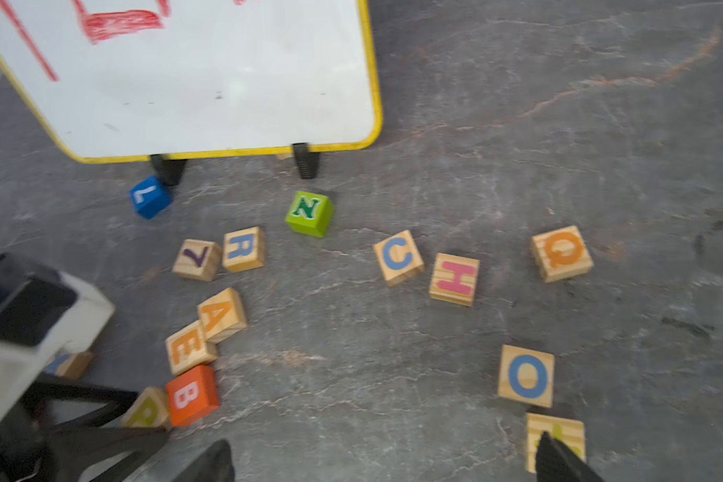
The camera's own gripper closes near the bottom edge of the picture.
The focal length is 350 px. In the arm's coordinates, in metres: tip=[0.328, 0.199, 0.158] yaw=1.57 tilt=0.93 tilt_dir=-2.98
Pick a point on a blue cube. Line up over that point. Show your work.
Blue cube: pixel (148, 197)
Going straight down, the gripper lands at: (432, 453)
Gap right in the picture ≈ -0.256 m
Gap up in the picture ≈ 0.201 m
Picture right, in the arm's axes = (cos(yaw), sin(yaw)) = (cos(1.57), sin(1.57)) = (0.001, 1.000)
Picture up, in the arm's axes = (-sin(yaw), cos(yaw)) = (-1.000, 0.001)
Move = gap right × picture right + gap up × picture up = -0.256 × (0.001, 1.000) + 0.201 × (-1.000, 0.001) = (-0.201, -0.256) m
New position = tip + move = (0.328, 0.199) + (-0.201, -0.256) = (0.127, -0.057) m
Length of the move = √((-0.201)² + (-0.256)²) = 0.325 m
Lined up to begin with (within 0.02 m)? 0.325 ≥ 0.02, so no
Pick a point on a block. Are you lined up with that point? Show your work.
Block: pixel (563, 260)
Going straight down, the gripper lands at: (432, 453)
Gap right in the picture ≈ 0.096 m
Gap up in the picture ≈ 0.110 m
Picture right, in the arm's axes = (cos(yaw), sin(yaw)) = (cos(1.57), sin(1.57)) = (0.001, 1.000)
Picture up, in the arm's axes = (-sin(yaw), cos(yaw)) = (-1.000, 0.001)
Move = gap right × picture right + gap up × picture up = 0.096 × (0.001, 1.000) + 0.110 × (-1.000, 0.001) = (-0.110, 0.096) m
New position = tip + move = (0.328, 0.199) + (-0.110, 0.096) = (0.218, 0.295) m
Length of the move = √((-0.110)² + 0.096²) = 0.146 m
Lined up (within 0.02 m)? 0.146 ≥ 0.02, so no
